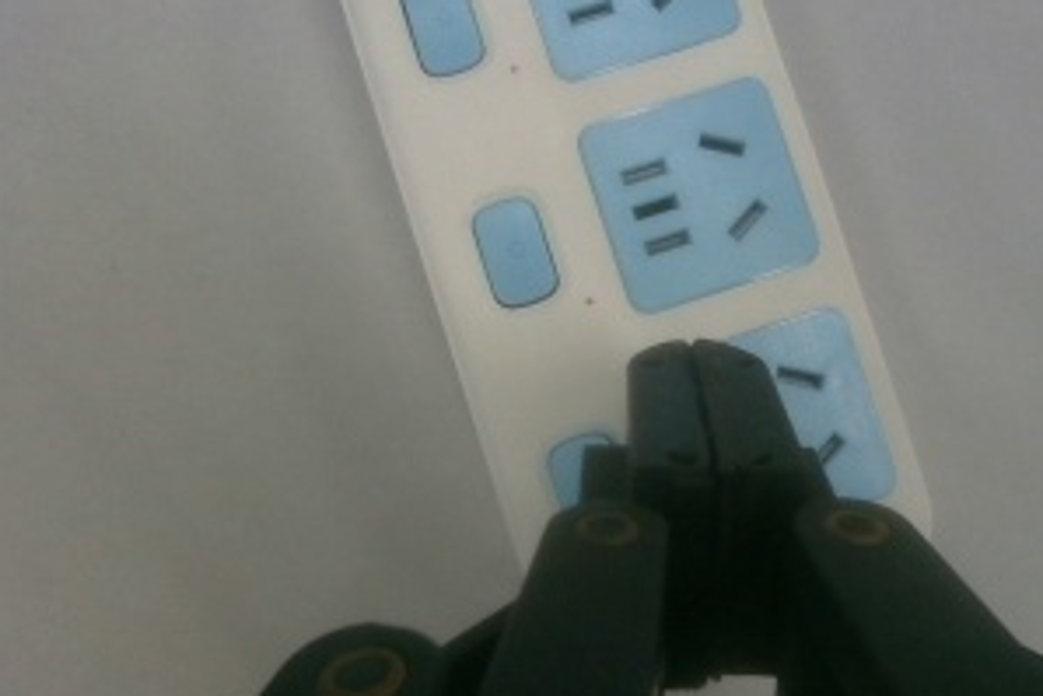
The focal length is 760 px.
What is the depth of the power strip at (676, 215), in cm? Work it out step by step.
Real span ~ 6.9 cm
Edge pixels: (436, 293), (816, 171)
Apparent span = sqrt((816 - 436)**2 + (293 - 171)**2) = 399 px
Distance from the camera = focal length * real span / apparent span = 760 * 6.9 / 399 = 13.1 cm
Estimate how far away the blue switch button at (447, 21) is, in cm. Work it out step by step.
Real span ~ 1.1 cm
Edge pixels: (410, 32), (474, 14)
Apparent span = sqrt((474 - 410)**2 + (32 - 14)**2) = 66 px
Distance from the camera = focal length * real span / apparent span = 760 * 1.1 / 66 = 12.7 cm
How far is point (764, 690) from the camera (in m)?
0.158
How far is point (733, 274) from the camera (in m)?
0.130
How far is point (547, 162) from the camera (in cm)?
13.0
